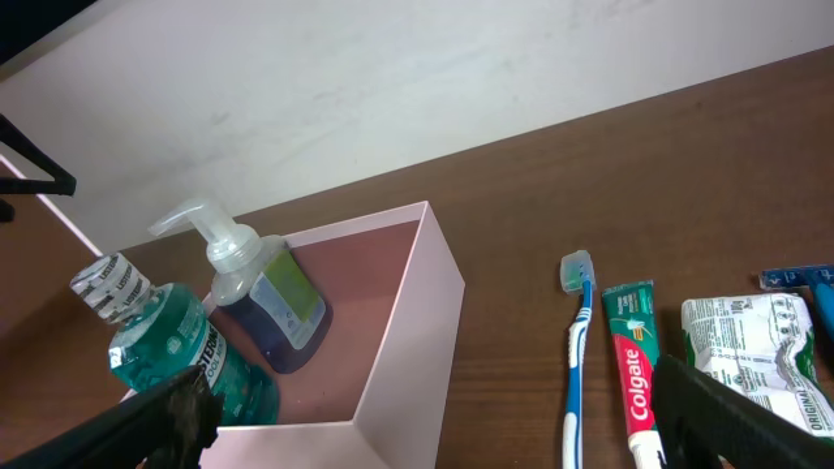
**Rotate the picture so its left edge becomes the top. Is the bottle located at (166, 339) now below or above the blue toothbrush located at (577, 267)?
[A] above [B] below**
[A]

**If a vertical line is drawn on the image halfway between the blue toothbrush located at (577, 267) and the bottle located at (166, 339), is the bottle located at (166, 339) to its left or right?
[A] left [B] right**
[A]

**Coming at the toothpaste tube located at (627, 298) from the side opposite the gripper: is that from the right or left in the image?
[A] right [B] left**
[A]

